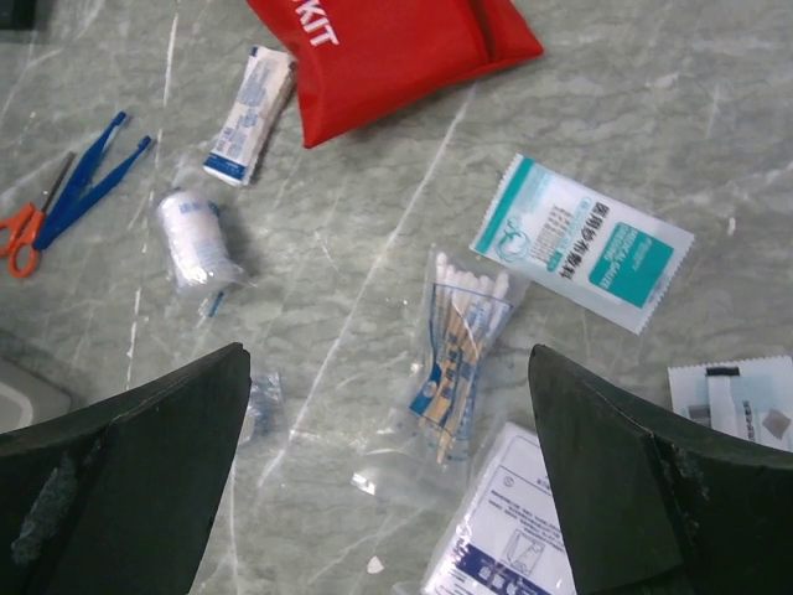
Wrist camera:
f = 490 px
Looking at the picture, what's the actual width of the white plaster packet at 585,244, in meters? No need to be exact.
Just about 0.06 meters.
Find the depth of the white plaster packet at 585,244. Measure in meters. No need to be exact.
It's 0.26 meters away.
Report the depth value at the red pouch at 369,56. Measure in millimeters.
Depth: 244 millimeters.
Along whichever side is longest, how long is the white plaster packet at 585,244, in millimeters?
I'd say 100 millimeters.
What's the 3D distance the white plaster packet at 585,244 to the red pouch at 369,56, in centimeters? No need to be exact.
I'd say 15 centimeters.
